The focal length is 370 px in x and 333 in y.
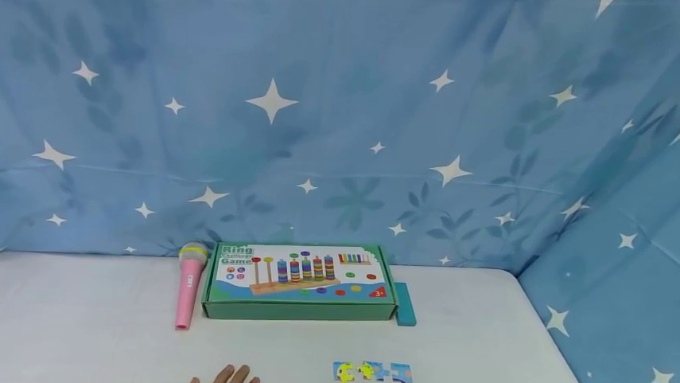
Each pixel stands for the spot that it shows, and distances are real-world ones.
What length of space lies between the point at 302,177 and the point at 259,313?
25.2 cm

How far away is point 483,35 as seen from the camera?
0.470m

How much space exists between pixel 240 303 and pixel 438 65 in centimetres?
46.5

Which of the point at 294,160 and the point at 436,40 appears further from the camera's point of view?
the point at 294,160

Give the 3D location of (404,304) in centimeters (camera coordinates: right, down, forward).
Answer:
(11.1, 21.7, 64.9)

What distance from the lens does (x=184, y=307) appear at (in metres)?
0.574

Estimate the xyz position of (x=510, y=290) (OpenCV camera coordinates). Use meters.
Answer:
(0.318, 0.210, 0.733)

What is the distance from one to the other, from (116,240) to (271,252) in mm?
288

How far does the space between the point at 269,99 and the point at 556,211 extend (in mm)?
506

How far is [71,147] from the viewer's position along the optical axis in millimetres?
511

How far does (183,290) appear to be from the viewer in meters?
0.589

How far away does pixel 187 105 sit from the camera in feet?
1.534

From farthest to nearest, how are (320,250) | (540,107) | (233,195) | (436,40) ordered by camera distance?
(320,250) > (233,195) > (540,107) > (436,40)

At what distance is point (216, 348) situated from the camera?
0.536m

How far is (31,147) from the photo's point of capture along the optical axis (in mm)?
499

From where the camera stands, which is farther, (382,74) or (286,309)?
(286,309)

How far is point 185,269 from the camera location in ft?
2.023

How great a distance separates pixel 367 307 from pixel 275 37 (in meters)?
0.467

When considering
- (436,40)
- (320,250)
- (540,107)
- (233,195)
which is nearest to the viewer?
(436,40)

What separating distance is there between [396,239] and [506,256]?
22.0 cm

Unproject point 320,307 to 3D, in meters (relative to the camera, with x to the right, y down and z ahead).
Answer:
(-0.033, 0.212, 0.599)

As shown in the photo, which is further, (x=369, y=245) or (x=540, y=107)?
(x=369, y=245)

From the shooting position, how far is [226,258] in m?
0.636
